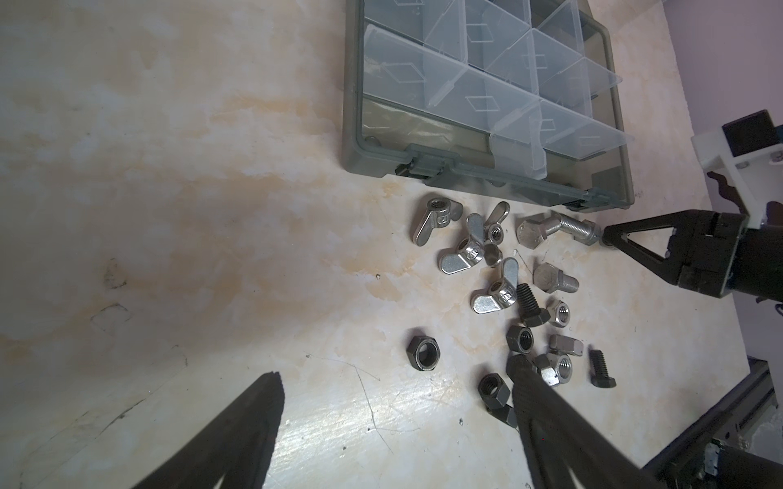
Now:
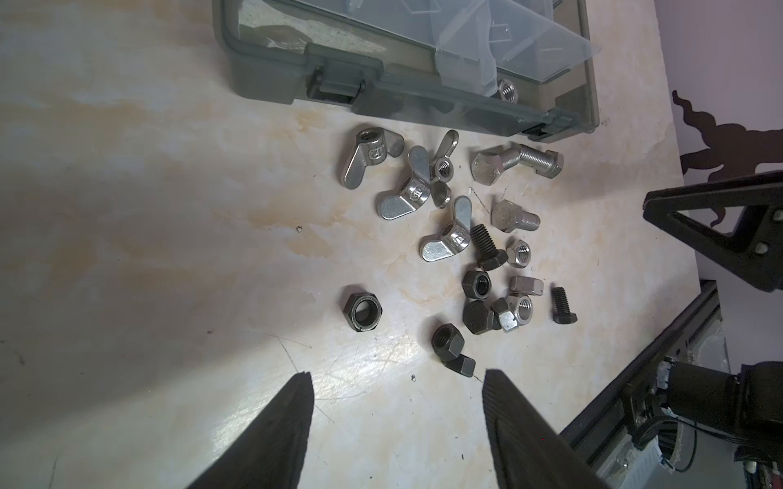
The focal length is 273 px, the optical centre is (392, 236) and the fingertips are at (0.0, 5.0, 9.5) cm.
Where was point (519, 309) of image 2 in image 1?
[559, 367]
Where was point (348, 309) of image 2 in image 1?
[411, 349]
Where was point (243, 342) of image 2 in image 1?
[329, 368]
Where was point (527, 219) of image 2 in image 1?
[567, 282]
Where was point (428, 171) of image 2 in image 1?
[482, 235]
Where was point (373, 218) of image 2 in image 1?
[434, 271]
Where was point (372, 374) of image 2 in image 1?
[426, 412]
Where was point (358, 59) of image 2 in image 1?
[442, 153]
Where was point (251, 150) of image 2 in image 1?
[349, 211]
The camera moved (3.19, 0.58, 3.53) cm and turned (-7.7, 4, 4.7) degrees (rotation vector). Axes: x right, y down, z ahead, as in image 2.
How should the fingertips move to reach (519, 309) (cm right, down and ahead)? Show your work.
In image 1: (559, 367)
Lens distortion: small
Without the rotation = (559, 367) rotated by (7.7, -4, -4.7) degrees = (534, 308)
Shift in x = 534 - 519 = 15 px
Pixels from centre = 534 - 392 = 142 px
Depth = (focal length × move right - pixels from centre × move ahead) / shift = (273 × 3.19 - 142 × 3.53) / 15 = (870.87 - 501.26) / 15 = 369.61 / 15 = 24.6 cm
Right of the camera ≈ 11.5 cm
Down from the camera ≈ 6.2 cm
Offset = (right, down, depth) - fingertips = (11.5, 6.2, 24.6) - (0.0, 5.0, 9.5) = (11.5, 1.2, 15.1) cm
Between the fingers? no
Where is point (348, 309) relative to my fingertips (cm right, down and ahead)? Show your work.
In image 1: (411, 349)
Lens distortion: small
Without the rotation = (411, 349) rotated by (7.7, -4, -4.7) degrees = (399, 307)
Shift in x = 399 - 348 = 51 px
Pixels from centre = 399 - 392 = 7 px
Depth = (focal length × move right - pixels from centre × move ahead) / shift = (273 × 3.19 - 7 × 3.53) / 51 = (870.87 - 24.71) / 51 = 846.16 / 51 = 16.6 cm
Right of the camera ≈ -2.7 cm
Down from the camera ≈ 4.2 cm
Offset = (right, down, depth) - fingertips = (-2.7, 4.2, 16.6) - (0.0, 5.0, 9.5) = (-2.7, -0.8, 7.1) cm
Between the fingers? no
